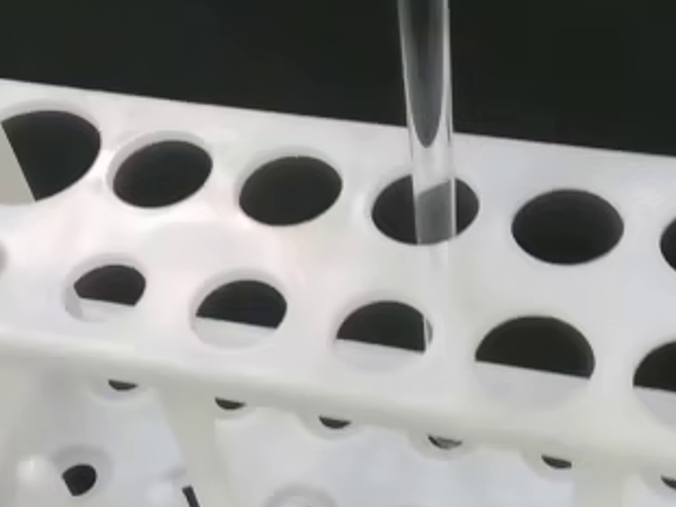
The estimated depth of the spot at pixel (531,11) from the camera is 43.5 cm.
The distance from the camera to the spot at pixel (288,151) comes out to 28.1 cm.
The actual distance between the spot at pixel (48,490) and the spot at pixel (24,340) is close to 3.0 cm.
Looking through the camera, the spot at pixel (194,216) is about 27.0 cm away.
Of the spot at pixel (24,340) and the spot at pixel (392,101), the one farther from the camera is the spot at pixel (392,101).
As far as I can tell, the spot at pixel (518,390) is 23.4 cm from the camera.
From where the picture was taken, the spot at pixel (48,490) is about 25.6 cm away.
